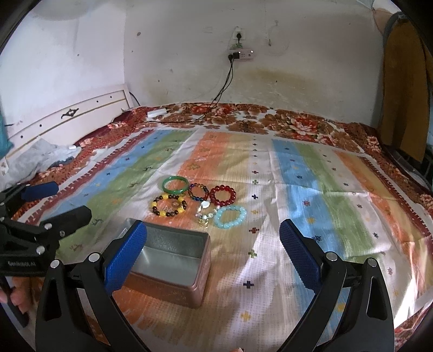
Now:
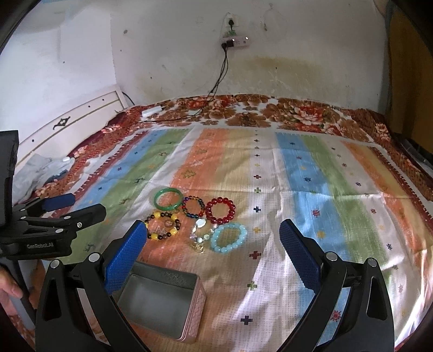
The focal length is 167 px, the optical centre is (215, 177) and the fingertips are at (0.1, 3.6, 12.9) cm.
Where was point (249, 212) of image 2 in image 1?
[248, 198]
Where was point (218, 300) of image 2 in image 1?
[222, 266]
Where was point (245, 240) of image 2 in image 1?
[245, 219]
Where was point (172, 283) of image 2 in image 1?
[181, 252]
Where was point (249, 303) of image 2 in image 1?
[250, 269]
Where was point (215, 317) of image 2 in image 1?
[219, 281]
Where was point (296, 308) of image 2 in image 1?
[292, 277]
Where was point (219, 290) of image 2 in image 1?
[223, 258]
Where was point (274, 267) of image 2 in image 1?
[271, 240]
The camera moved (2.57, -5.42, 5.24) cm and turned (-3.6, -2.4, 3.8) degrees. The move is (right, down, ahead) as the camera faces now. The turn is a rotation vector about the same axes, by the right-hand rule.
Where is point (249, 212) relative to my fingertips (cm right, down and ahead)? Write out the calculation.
In image 1: (248, 198)
Lens distortion: small
Without the rotation = (248, 198) rotated by (3.6, 2.4, -3.8) degrees = (256, 185)
Shift in y = 185 - 212 = -27 px
Pixels from centre = 185 - 177 = 8 px
Depth = (focal length * move down - pixels from centre * move ahead) / shift = (167 * (-5.42) - 8 * 5.24) / (-27) = (-905.14 - 41.92) / (-27) = -947.06 / (-27) = 35.1 cm
Right of the camera: about 7.4 cm
Down from the camera: about 7.6 cm
Offset = (right, down, depth) - fingertips = (7.4, 7.6, 35.1) - (0.1, 3.6, 12.9) = (7.3, 4.0, 22.2) cm
Between the fingers? no
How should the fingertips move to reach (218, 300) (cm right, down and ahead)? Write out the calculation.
In image 1: (222, 266)
Lens distortion: too large to triangulate
Estimated depth: about 19.6 cm
Right of the camera: about 0.4 cm
Down from the camera: about 18.0 cm
Offset = (right, down, depth) - fingertips = (0.4, 18.0, 19.6) - (0.1, 3.6, 12.9) = (0.3, 14.4, 6.7) cm
Between the fingers? no
